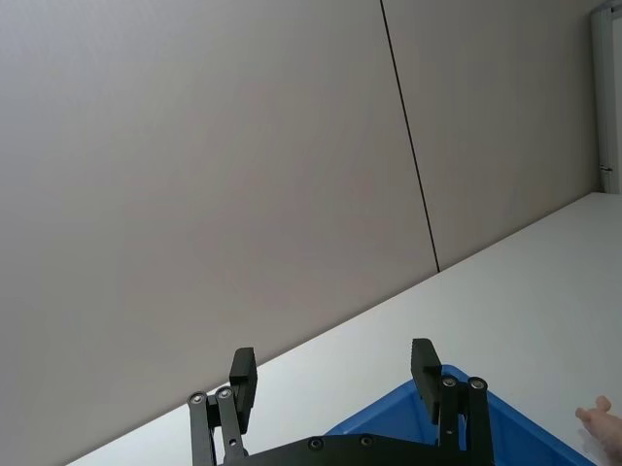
> Which is closer: the spot at pixel column 499, row 372, the spot at pixel column 250, row 210?
spot at pixel column 499, row 372
> Which is closer: the spot at pixel column 198, row 57, the spot at pixel column 339, row 282?
spot at pixel column 198, row 57
> Which is closer: the spot at pixel column 334, row 183, the spot at pixel column 241, row 29?
spot at pixel column 241, row 29
> Let me know whether the spot at pixel column 29, row 316 is farther from the camera than 30 cm.
Yes
> How distant is the spot at pixel column 241, row 29 from the spot at pixel column 499, row 372? Report lengths in centimeters.
52.3
> Say how far the spot at pixel column 198, row 57 is from the spot at pixel column 250, row 210. Report lengths in centimeters.
20.6
